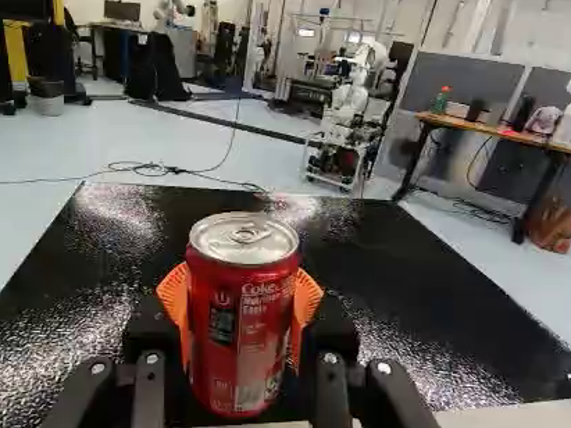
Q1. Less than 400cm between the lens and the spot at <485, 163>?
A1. yes

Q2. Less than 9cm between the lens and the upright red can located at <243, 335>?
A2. no

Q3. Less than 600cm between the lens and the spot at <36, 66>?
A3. yes

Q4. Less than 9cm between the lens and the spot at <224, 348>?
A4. no

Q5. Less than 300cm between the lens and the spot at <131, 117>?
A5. no

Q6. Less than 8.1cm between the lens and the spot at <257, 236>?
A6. no

